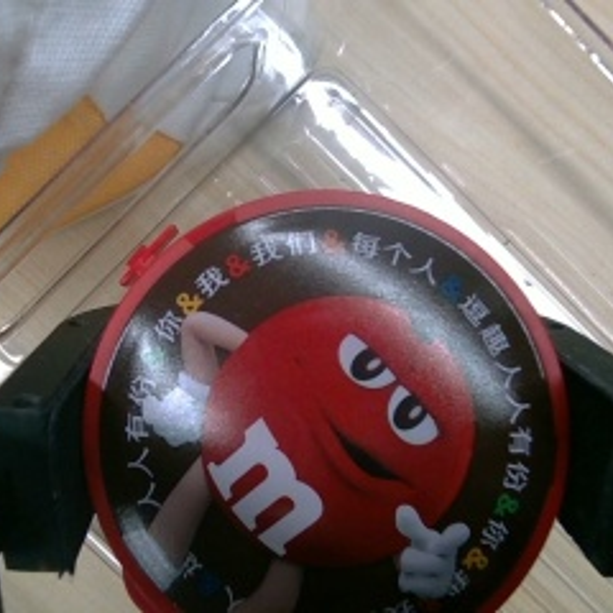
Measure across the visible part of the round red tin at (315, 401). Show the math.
Physical size ~ 5.9 cm
Opposite edges: (88, 401), (563, 401)
Size in the image = 563 - 88 = 475 px
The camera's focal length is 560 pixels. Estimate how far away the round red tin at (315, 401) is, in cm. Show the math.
Distance = focal length * physical size / size in the image = 560 * 5.9 / 475 = 7.0 cm
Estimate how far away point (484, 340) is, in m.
0.07
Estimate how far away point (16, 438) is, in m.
0.06
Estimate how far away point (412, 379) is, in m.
0.07
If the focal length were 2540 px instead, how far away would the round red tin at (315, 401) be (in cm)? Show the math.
Distance = focal length * physical size / size in the image = 2540 * 5.9 / 475 = 31.5 cm
